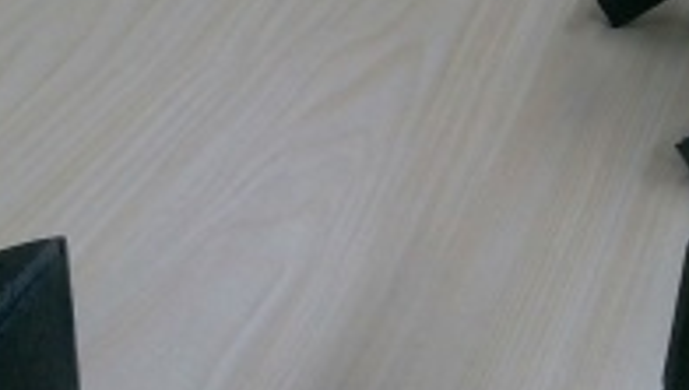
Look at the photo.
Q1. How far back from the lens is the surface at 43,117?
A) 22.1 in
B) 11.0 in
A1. B

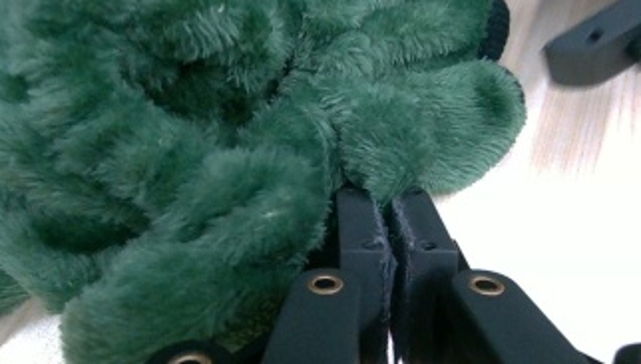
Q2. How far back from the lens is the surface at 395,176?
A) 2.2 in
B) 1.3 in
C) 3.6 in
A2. C

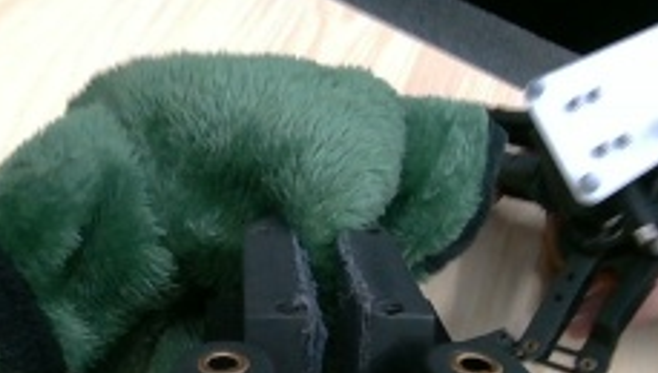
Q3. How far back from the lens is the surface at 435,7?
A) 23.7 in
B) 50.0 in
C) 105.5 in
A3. B

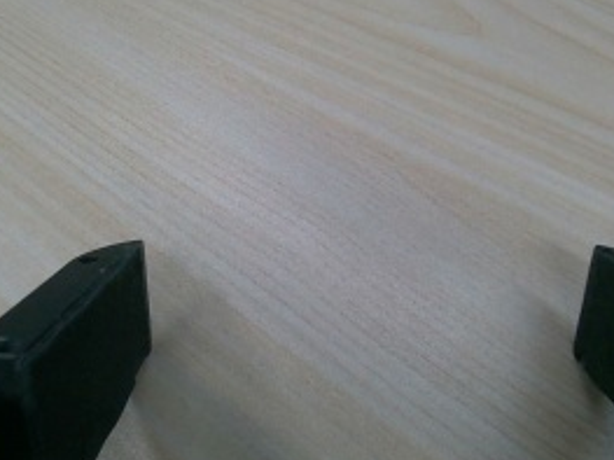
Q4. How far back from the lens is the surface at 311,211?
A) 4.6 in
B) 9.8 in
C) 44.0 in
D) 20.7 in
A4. A

